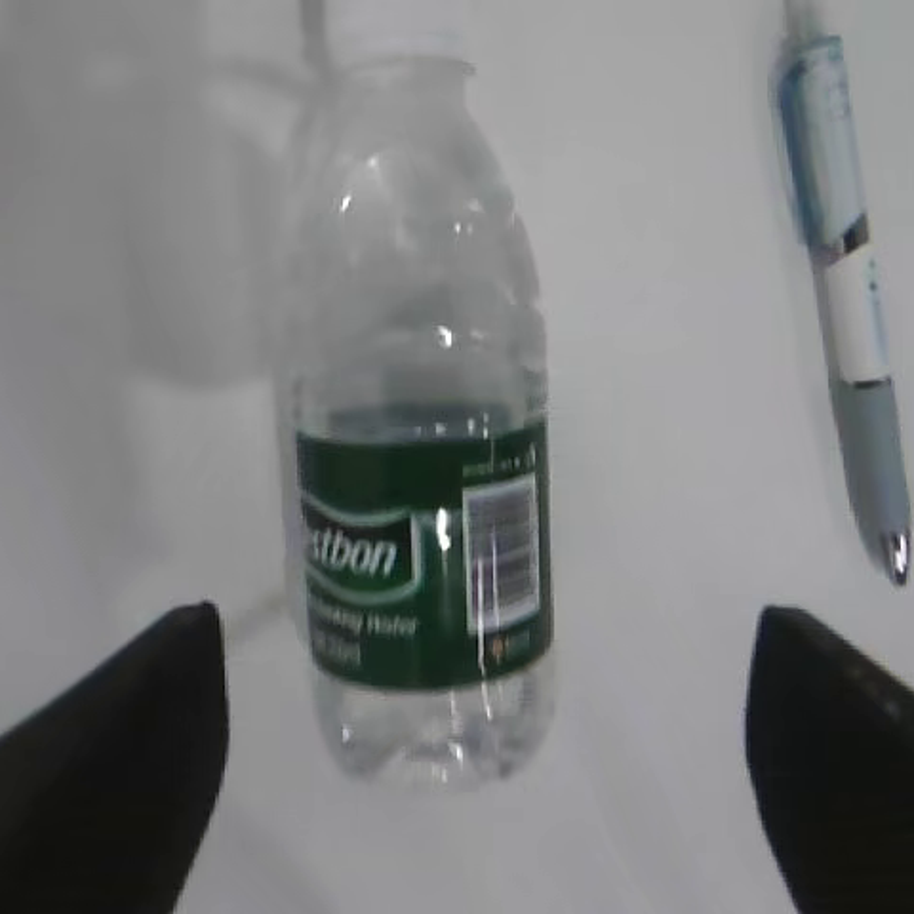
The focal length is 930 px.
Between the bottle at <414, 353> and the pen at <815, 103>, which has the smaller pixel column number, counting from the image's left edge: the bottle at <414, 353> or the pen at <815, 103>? the bottle
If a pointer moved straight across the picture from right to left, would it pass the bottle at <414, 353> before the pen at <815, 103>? no
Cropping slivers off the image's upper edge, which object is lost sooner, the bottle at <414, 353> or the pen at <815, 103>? the pen
